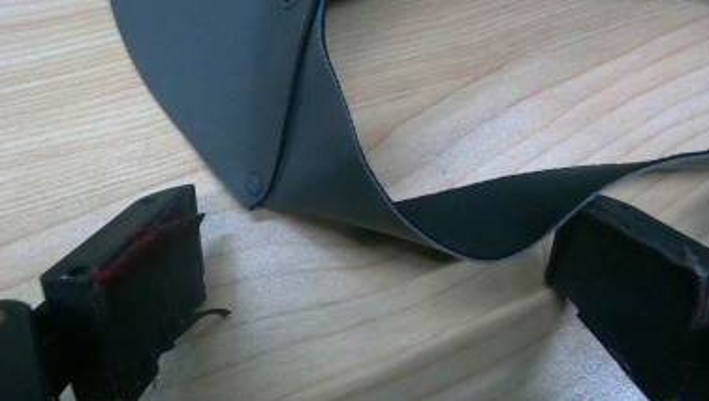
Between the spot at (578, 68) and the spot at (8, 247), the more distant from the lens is the spot at (578, 68).
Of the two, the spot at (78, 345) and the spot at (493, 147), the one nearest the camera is the spot at (78, 345).
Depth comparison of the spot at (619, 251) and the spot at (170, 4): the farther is the spot at (170, 4).
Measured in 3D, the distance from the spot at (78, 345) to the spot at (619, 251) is 3.6 inches.
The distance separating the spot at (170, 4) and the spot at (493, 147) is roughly 4.0 inches.
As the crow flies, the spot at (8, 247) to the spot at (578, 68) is 6.7 inches.
